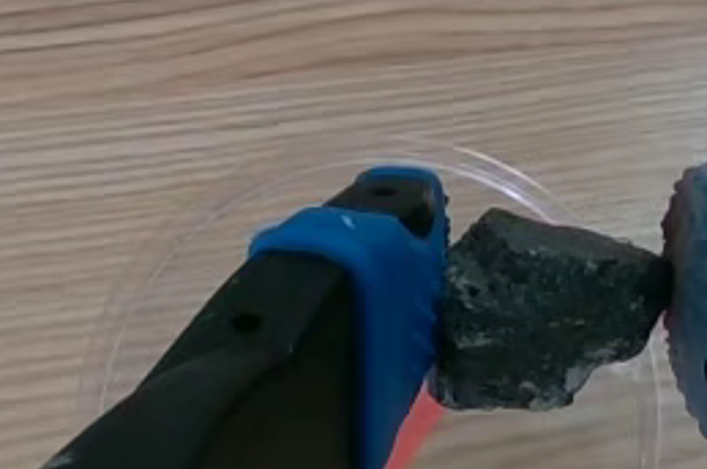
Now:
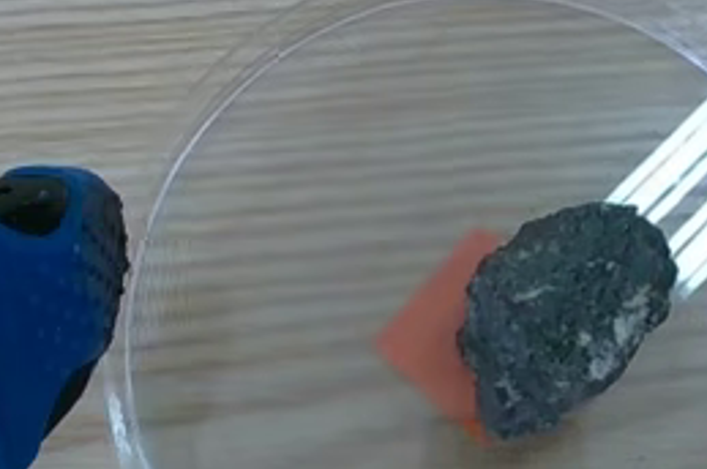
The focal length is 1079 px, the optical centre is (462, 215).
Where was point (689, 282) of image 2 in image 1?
hidden
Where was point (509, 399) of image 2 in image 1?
moved
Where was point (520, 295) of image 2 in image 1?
moved
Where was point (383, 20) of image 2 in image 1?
[290, 184]
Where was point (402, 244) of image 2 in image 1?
hidden
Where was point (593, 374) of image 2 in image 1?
moved
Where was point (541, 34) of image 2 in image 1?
hidden
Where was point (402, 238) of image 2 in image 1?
hidden
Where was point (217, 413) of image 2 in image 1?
out of view
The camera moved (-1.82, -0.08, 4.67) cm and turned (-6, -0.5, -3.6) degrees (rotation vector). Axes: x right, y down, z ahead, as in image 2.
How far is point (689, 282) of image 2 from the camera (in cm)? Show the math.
Same point in image 1: hidden, so can't triangulate
Depth by eye ≈ 14.3 cm
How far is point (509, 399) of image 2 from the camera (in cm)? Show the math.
Same point in image 1: it moved, so can't triangulate
Depth by eye ≈ 12.8 cm
